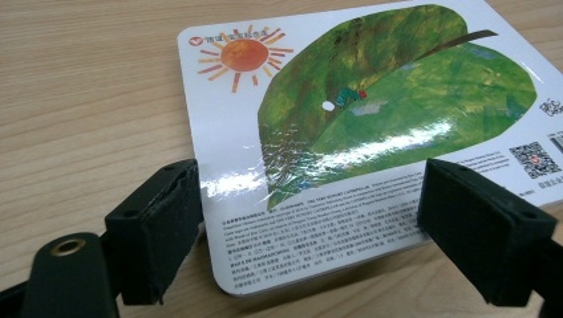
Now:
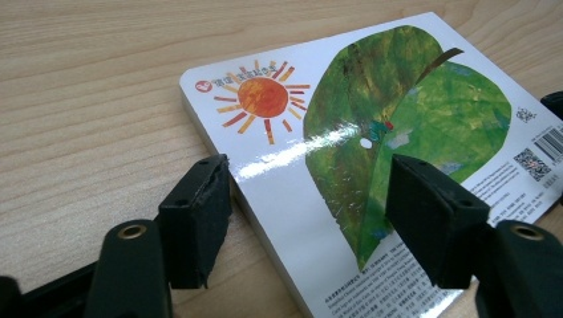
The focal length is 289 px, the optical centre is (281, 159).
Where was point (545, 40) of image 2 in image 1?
out of view
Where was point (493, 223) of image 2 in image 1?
out of view
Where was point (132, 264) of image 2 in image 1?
on the gripper
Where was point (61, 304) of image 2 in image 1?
on the gripper
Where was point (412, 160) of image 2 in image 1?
on the gripper
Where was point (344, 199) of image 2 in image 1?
moved
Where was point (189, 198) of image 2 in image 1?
on the gripper
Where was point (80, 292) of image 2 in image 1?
on the gripper
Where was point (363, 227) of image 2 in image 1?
moved
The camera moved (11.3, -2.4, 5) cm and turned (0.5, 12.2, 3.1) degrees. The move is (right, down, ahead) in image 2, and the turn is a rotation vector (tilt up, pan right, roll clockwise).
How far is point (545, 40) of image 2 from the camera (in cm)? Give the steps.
Match in image 1: out of view, so can't triangulate
Depth ~ 25.1 cm
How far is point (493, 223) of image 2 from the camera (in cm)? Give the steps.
Match in image 1: out of view, so can't triangulate
Depth ~ 10.3 cm
